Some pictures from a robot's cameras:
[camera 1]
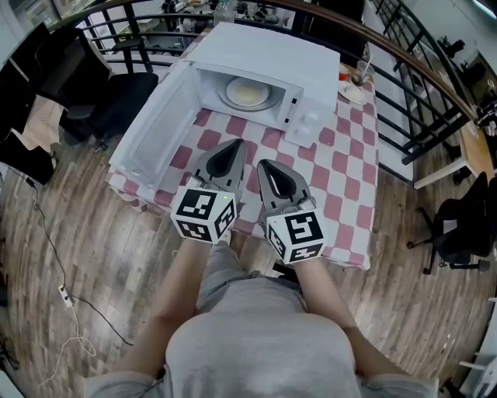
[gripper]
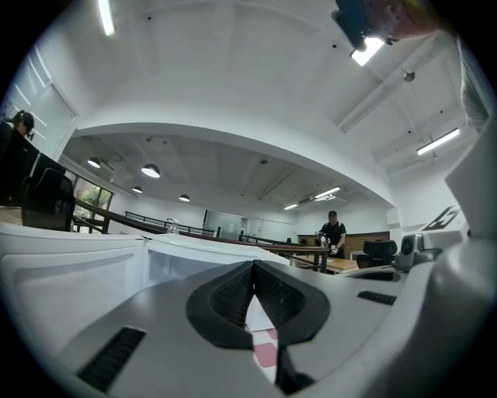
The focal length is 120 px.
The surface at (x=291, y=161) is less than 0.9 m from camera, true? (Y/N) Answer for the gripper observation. N
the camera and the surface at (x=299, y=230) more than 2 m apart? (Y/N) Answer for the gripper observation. Y
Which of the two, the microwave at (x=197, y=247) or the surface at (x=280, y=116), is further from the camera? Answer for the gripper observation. the surface at (x=280, y=116)
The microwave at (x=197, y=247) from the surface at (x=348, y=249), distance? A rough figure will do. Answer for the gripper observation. 5.6 m
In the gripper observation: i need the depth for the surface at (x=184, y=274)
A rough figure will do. 0.5 m
